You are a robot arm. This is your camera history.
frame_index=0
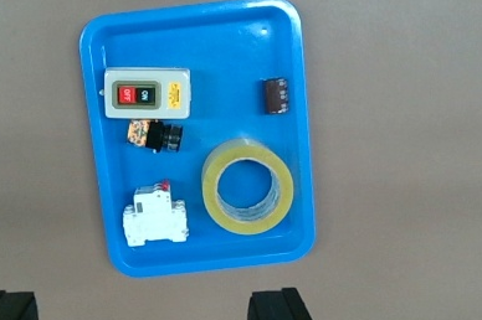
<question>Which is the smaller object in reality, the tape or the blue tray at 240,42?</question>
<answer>The tape.</answer>
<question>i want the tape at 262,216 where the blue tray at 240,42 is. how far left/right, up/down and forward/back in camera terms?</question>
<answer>Left by 2.7 centimeters, up by 21.6 centimeters and forward by 0.2 centimeters.</answer>
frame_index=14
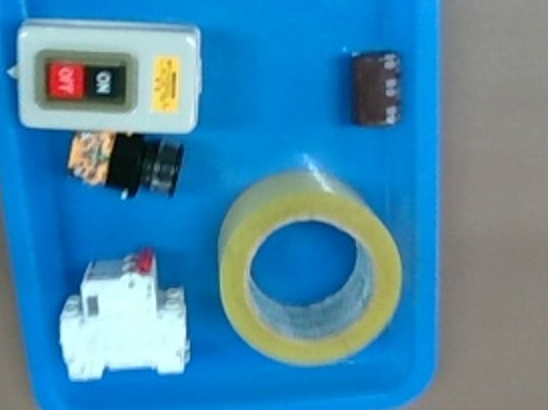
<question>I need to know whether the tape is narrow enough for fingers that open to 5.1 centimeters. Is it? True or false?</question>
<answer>False.</answer>
